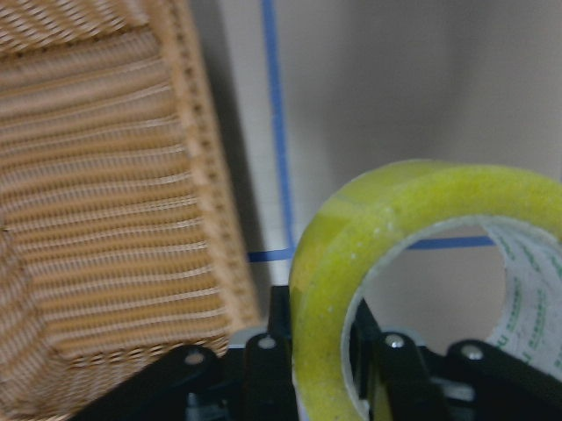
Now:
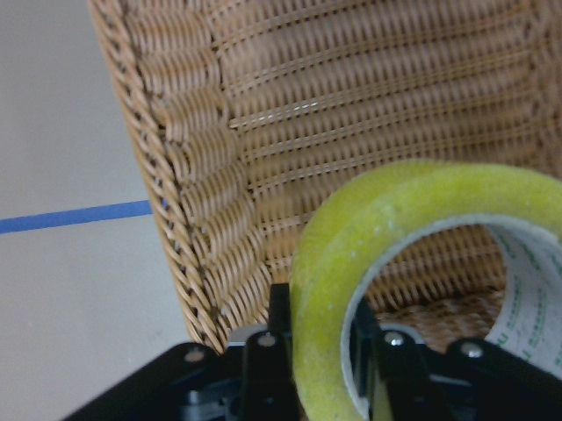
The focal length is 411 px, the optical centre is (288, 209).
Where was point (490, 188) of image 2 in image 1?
moved
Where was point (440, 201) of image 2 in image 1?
moved
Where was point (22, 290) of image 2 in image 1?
out of view
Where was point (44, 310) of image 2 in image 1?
out of view
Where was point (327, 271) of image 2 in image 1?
moved
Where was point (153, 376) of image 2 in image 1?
on the gripper
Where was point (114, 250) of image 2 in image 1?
out of view
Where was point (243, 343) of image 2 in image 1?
on the gripper
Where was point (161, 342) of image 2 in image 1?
out of view
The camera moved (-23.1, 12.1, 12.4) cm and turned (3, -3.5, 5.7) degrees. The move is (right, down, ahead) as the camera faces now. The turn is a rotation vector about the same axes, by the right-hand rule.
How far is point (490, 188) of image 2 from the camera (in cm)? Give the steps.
Match in image 1: it moved, so can't triangulate
Depth by eye ≈ 11.6 cm
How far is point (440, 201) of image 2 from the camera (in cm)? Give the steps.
Match in image 1: it moved, so can't triangulate
Depth by eye ≈ 11.6 cm
